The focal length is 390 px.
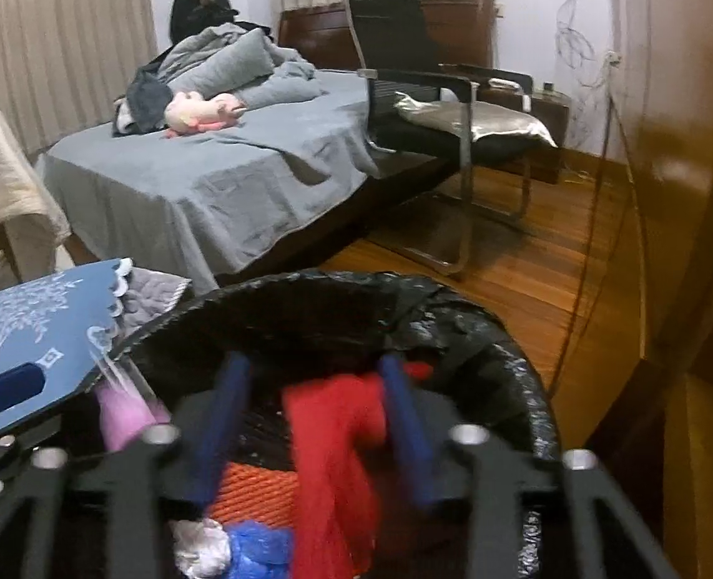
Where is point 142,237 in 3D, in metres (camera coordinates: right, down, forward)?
(-0.610, -0.145, 0.964)

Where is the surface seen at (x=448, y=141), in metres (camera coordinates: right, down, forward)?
(0.274, -0.423, 1.029)

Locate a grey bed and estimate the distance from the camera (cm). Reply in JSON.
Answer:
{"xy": [220, 179], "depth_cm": 85.8}

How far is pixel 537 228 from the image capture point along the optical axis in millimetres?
1494

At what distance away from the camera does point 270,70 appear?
1477 mm

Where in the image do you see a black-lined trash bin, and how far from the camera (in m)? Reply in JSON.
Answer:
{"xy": [531, 379], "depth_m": 0.222}

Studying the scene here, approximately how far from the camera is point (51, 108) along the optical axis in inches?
68.62

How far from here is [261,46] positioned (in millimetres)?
1377

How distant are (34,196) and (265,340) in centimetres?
61.3

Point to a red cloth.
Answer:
(328,491)

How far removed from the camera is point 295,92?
4.832 ft

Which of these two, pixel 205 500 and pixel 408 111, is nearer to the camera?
pixel 205 500

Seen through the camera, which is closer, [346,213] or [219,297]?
[219,297]

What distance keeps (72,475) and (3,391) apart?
13.1 centimetres

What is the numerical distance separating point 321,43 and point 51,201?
8.338 feet

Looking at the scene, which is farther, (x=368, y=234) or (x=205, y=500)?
(x=368, y=234)

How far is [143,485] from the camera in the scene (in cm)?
5.8

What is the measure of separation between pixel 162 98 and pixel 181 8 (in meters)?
1.582

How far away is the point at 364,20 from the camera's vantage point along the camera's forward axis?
3.406ft

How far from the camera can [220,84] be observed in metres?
1.399
